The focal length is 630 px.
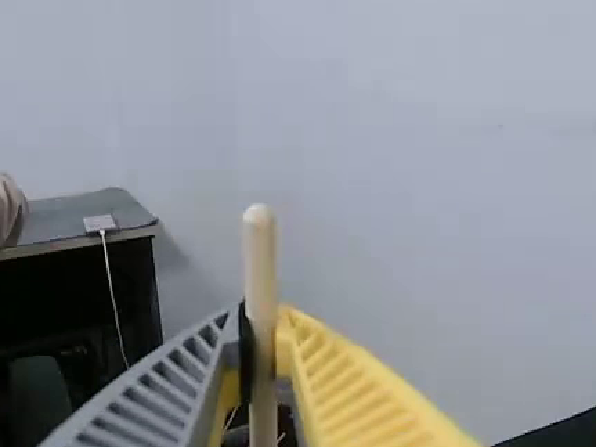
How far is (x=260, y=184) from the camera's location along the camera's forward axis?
1428 millimetres

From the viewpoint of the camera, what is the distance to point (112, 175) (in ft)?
5.431

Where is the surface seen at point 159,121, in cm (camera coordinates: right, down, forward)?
(-35.0, -25.9, 158.0)

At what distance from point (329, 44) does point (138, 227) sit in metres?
0.678

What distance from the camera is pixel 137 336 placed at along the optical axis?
5.261 ft

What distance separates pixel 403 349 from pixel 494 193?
0.389 metres

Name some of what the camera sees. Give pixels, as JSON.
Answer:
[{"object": "wooden chopstick", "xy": [259, 298]}]

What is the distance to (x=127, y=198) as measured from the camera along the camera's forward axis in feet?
5.462

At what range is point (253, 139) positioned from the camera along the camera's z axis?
1.395 meters

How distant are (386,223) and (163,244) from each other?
2.518 ft

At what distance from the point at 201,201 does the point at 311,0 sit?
0.668m

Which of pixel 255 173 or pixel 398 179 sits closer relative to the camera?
pixel 398 179

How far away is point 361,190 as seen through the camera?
3.640 feet

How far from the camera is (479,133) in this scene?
848 millimetres

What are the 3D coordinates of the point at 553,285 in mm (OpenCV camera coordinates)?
(323, 78, 804)

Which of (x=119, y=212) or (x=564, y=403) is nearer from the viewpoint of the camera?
(x=564, y=403)

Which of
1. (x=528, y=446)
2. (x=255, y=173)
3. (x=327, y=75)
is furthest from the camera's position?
(x=255, y=173)

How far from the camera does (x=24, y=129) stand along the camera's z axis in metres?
1.579
